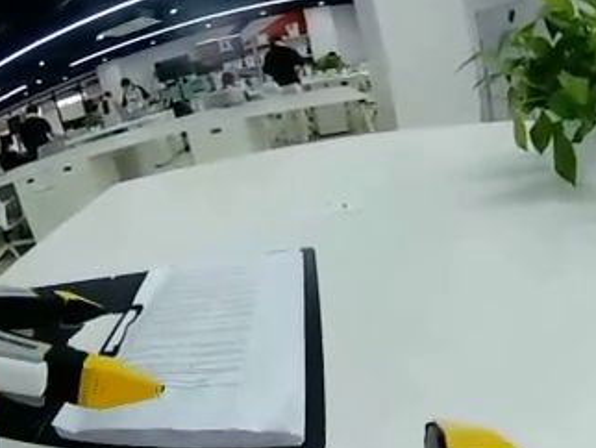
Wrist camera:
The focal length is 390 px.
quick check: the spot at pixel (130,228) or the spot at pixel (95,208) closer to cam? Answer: the spot at pixel (130,228)
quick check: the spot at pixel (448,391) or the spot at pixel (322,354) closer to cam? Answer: the spot at pixel (448,391)
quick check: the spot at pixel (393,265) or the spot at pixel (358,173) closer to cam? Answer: the spot at pixel (393,265)
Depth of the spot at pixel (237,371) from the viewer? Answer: 311 millimetres
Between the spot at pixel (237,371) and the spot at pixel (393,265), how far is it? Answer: 234 millimetres
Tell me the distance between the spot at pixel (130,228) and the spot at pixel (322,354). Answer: 569 millimetres
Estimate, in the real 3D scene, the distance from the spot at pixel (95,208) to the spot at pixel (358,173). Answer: 712 millimetres
